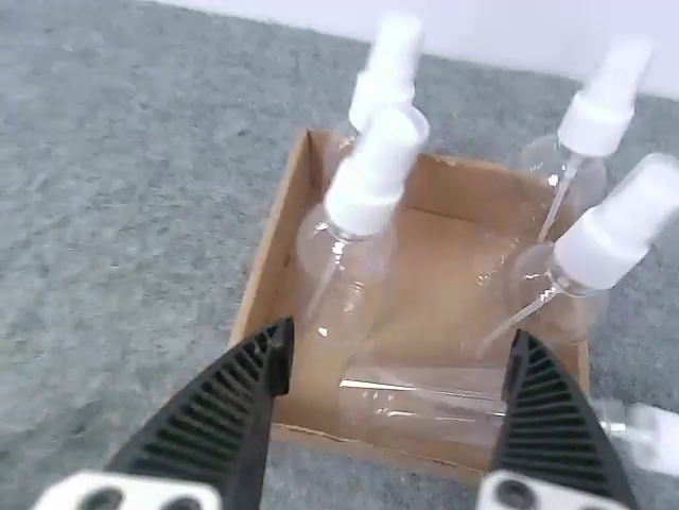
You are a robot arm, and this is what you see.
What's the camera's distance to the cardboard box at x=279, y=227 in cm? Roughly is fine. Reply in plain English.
The photo places the cardboard box at x=279, y=227 at a depth of 30 cm.

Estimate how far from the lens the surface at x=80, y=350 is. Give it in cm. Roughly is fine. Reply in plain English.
Measured from the camera, the surface at x=80, y=350 is 29 cm away.

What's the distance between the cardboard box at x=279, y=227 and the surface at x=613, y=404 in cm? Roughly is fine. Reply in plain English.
A string stretched from the cardboard box at x=279, y=227 to the surface at x=613, y=404 would measure 23 cm.

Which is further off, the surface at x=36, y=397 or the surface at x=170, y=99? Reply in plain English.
In terms of distance to the camera, between the surface at x=36, y=397 and the surface at x=170, y=99 the larger belongs to the surface at x=170, y=99.

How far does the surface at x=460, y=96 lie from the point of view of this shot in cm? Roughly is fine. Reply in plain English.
Looking through the camera, the surface at x=460, y=96 is about 46 cm away.

